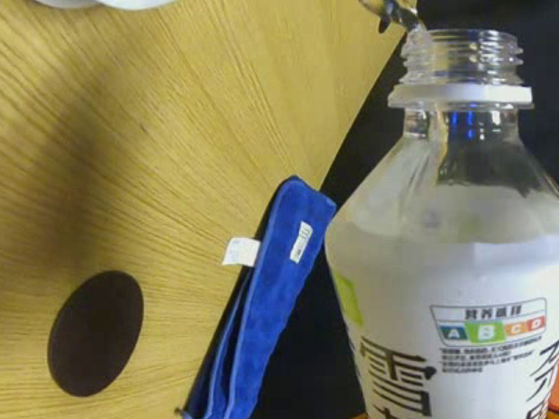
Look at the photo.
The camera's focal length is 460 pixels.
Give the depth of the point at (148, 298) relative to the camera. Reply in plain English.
Along the camera's viewing axis, the point at (148, 298) is 14.3 inches out.
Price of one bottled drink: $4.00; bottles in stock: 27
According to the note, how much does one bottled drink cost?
$4.00
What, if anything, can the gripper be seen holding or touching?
Nothing clearly visible
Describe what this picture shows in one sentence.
A clear, uncapped plastic bottle with a white label is seen up close beside a wooden surface with a folded blue cloth and a dark round patch on it.
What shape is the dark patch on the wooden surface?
It is a round or oval shape.
